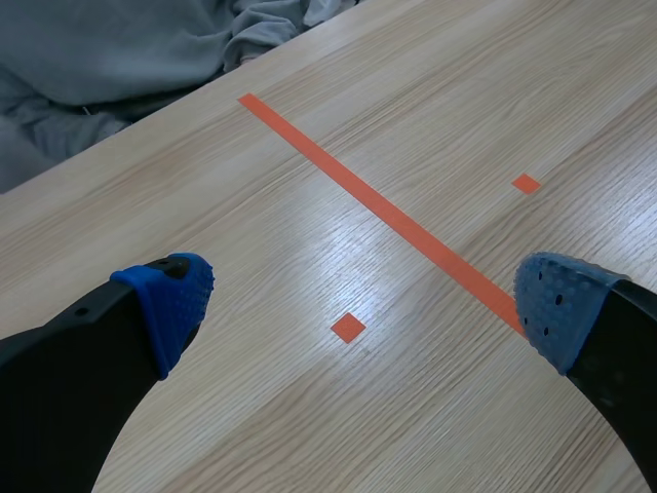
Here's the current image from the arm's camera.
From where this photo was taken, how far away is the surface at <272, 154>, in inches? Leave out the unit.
16.6

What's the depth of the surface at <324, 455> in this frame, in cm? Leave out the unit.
26.6

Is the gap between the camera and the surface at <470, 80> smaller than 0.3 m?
No.

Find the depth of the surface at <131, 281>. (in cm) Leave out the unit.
8.5

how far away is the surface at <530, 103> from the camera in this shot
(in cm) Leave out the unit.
41.4

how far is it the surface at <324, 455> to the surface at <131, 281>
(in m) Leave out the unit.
0.225

